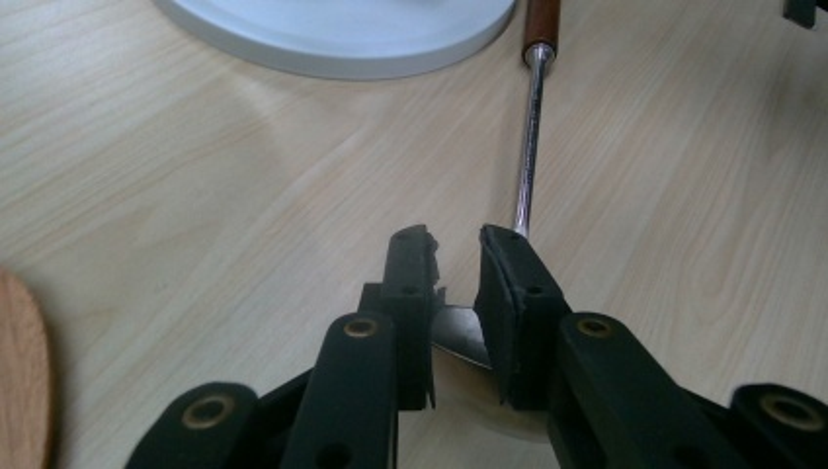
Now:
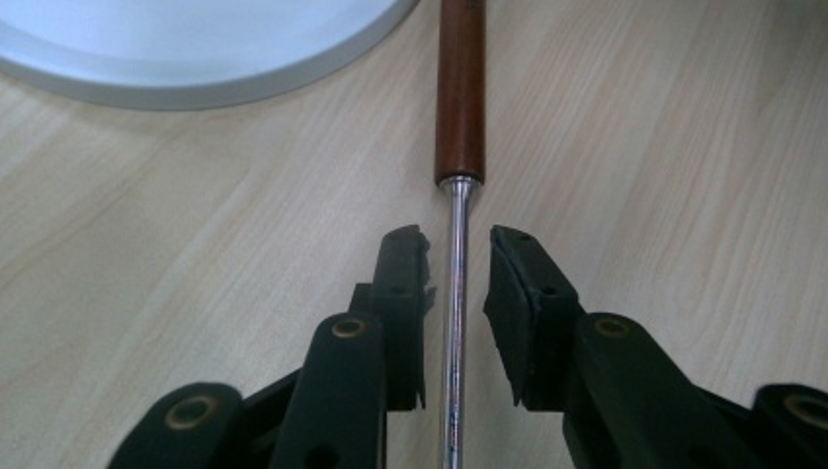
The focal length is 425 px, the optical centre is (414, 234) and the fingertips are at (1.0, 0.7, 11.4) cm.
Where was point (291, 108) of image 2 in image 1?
[398, 90]
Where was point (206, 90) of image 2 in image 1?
[339, 63]
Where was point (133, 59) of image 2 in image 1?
[290, 32]
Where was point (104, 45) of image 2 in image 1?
[271, 19]
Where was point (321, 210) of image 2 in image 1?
[413, 165]
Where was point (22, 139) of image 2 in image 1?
[195, 76]
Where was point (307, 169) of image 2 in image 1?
[405, 134]
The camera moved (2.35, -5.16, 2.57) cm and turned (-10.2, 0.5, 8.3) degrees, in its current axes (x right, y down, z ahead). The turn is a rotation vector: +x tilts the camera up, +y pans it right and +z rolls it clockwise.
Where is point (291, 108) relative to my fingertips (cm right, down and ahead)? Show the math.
In image 1: (398, 90)
Lens distortion: small
Without the rotation = (398, 90) rotated by (10.2, -0.5, -8.3) degrees = (365, 4)
Disparity in y = 4 - 108 = -104 px
Pixels from centre = 4 - 234 = -230 px
Depth = (focal length · move down - pixels from centre · move ahead) / disparity = (425 · (-5.16) - (-230) · 2.57) / (-104) = (-2193 - (-591.1)) / (-104) = -1601.9 / (-104) = 15.4 cm
Right of the camera = (x - centre x) · depth / focal length = (291 - 414) · 15.4 / 425 = -4.5 cm
Down from the camera = (y - centre y) · depth / focal length = (108 - 234) · 15.4 / 425 = -4.6 cm
Offset = (right, down, depth) - fingertips = (-4.5, -4.6, 15.4) - (1.0, 0.7, 11.4) = (-5.5, -5.3, 4.0) cm
Between the fingers? no
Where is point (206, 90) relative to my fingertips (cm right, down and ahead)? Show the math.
In image 1: (339, 63)
Lens distortion: small
Without the rotation = (339, 63) rotated by (10.2, -0.5, -8.3) degrees = (296, -18)
Disparity in y = -18 - 90 = -108 px
Pixels from centre = -18 - 234 = -252 px
Depth = (focal length · move down - pixels from centre · move ahead) / disparity = (425 · (-5.16) - (-252) · 2.57) / (-108) = (-2193 - (-647.64)) / (-108) = -1545.36 / (-108) = 14.3 cm
Right of the camera = (x - centre x) · depth / focal length = (206 - 414) · 14.3 / 425 = -7.0 cm
Down from the camera = (y - centre y) · depth / focal length = (90 - 234) · 14.3 / 425 = -4.8 cm
Offset = (right, down, depth) - fingertips = (-7.0, -4.8, 14.3) - (1.0, 0.7, 11.4) = (-8.0, -5.5, 2.9) cm
Between the fingers? no
